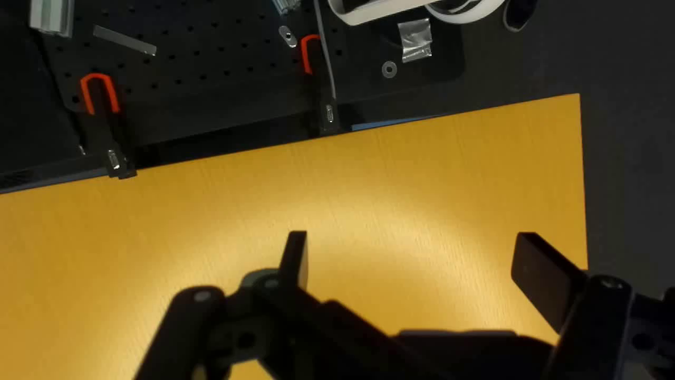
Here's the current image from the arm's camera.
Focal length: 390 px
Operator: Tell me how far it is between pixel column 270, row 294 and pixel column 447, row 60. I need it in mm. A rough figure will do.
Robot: 439 mm.
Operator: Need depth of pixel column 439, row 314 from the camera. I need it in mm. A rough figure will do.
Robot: 539 mm.
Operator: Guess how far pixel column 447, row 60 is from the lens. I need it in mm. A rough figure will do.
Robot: 475 mm.
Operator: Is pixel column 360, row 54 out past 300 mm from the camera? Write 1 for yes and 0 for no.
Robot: 1
